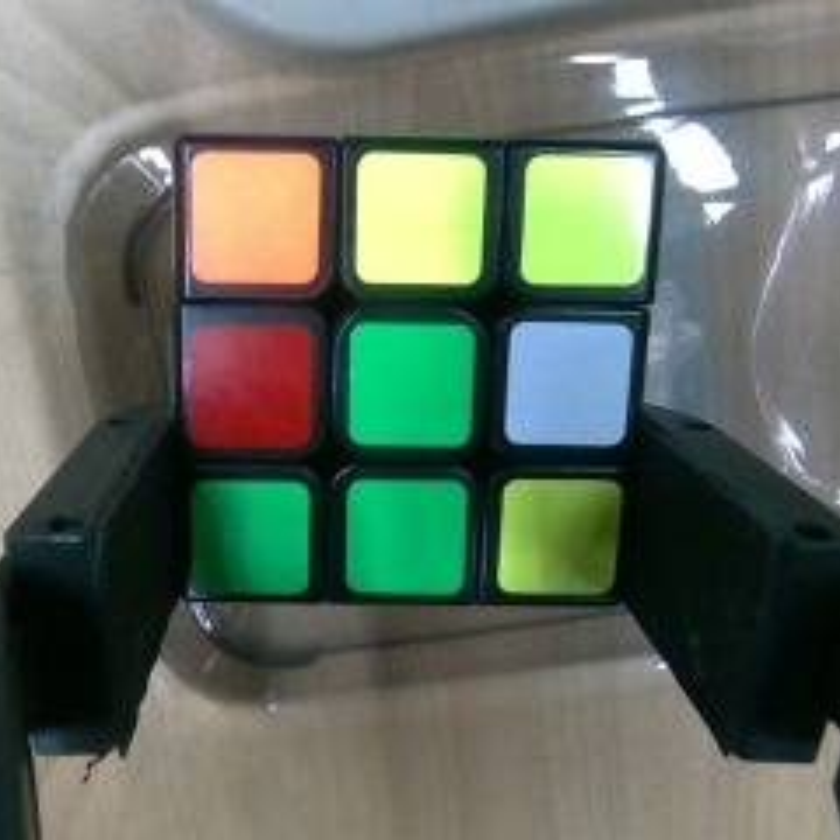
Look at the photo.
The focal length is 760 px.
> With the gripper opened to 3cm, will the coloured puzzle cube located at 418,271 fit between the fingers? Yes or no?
No
